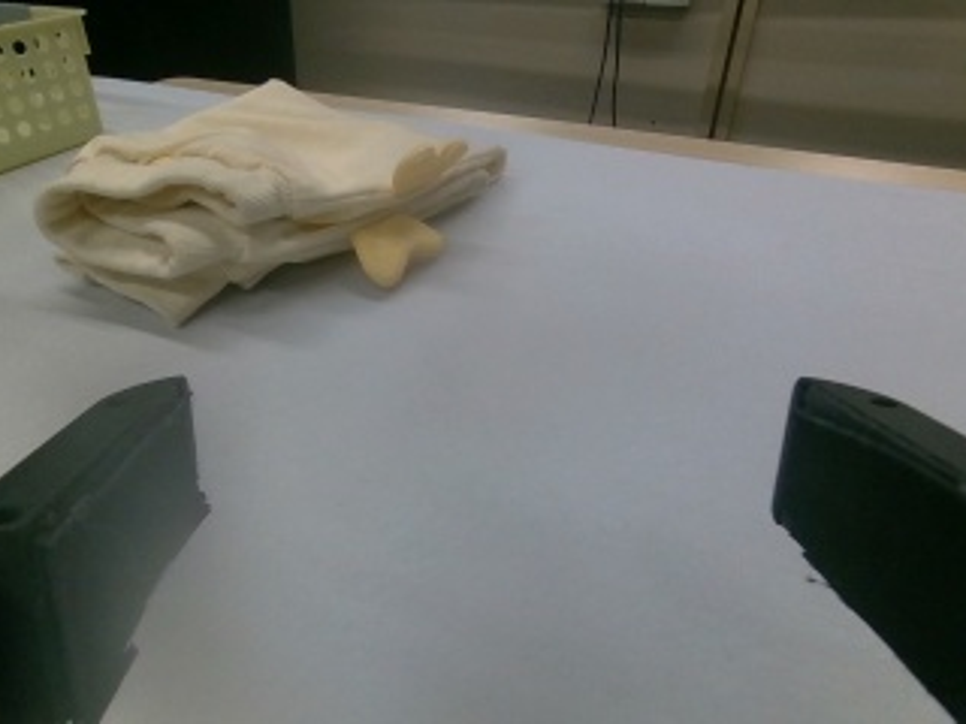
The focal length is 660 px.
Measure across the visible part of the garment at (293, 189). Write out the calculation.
Actual span ≈ 22.8 cm
Opposite edges: (44, 229), (506, 156)
Span in the image = √((506 - 44)² + (229 - 156)²) = 468 px
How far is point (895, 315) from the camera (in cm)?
25.5
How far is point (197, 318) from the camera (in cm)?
27.1
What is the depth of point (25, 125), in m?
0.426
